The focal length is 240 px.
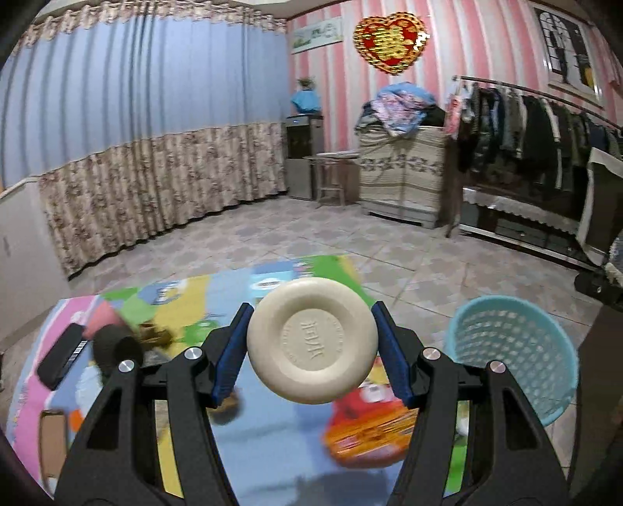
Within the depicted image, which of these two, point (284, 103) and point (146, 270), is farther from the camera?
point (284, 103)

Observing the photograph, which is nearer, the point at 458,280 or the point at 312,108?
the point at 458,280

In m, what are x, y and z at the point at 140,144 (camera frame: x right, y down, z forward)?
(-1.525, -0.917, 1.603)

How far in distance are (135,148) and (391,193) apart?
233.0 centimetres

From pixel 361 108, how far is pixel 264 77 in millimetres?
1239

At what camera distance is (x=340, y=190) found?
2565 millimetres

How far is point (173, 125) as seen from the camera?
5.981 feet

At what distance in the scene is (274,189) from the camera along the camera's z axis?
2.977 meters

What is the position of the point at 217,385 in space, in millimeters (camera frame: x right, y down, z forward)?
(-29, 43, 62)

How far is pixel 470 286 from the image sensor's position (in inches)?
44.52

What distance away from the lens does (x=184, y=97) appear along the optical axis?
178.1 cm

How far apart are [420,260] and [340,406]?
4.572 ft

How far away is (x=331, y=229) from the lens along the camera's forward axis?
6.483 ft

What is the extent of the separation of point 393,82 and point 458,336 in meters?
2.527

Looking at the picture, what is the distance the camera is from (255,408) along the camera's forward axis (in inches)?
8.36

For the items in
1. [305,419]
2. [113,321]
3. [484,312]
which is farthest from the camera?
[484,312]

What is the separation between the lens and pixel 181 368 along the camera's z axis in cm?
6.1
